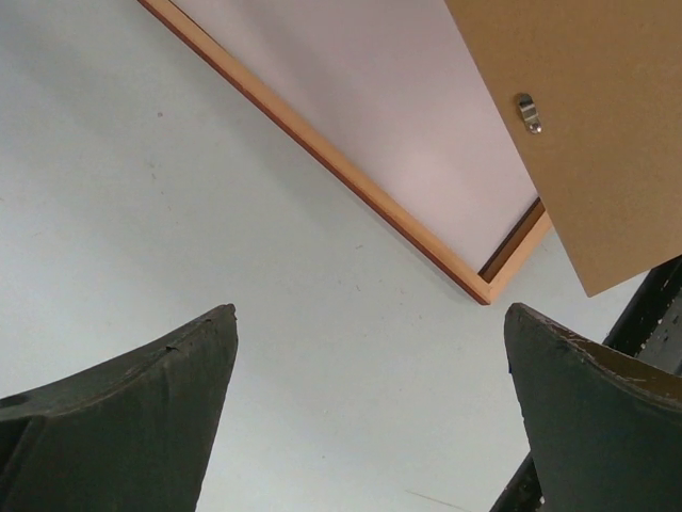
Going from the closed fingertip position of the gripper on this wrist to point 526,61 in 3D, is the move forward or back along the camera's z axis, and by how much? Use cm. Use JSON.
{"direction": "forward", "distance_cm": 9.5}

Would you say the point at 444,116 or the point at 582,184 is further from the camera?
the point at 444,116

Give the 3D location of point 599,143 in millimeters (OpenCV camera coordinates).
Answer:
(147, -64, 250)

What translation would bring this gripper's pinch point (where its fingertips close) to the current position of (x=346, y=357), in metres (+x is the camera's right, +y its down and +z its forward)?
(-0.003, 0.071, 0.257)

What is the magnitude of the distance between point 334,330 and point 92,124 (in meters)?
0.276

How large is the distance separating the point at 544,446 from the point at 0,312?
16.61 inches

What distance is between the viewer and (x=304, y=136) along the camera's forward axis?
414 mm

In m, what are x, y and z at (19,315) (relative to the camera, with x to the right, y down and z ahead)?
(-0.257, 0.048, 0.385)

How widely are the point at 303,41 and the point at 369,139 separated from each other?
0.113 meters

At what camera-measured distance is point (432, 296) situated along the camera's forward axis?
1.383 feet

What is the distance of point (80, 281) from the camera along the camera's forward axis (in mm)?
393

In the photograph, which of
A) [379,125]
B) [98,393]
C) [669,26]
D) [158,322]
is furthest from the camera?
[379,125]

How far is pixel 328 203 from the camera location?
1.389 feet

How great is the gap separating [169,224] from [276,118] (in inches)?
5.19

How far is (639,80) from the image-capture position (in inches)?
9.35

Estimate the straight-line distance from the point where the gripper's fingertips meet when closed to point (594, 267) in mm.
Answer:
189

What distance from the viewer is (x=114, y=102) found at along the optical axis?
0.416m

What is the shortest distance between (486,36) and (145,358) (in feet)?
0.767

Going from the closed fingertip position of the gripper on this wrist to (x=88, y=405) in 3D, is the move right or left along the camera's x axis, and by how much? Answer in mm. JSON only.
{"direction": "left", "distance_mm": 50}

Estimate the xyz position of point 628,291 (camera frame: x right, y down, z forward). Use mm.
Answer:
(291, 36, 442)

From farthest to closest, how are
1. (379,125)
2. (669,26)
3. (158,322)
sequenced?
(379,125) > (158,322) > (669,26)

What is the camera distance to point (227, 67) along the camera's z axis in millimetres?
414

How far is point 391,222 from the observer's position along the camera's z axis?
1.382 feet

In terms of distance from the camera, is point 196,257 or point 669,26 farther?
point 196,257

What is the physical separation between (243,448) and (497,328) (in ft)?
0.817

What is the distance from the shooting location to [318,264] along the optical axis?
1.360ft

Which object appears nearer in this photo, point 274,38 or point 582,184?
point 582,184
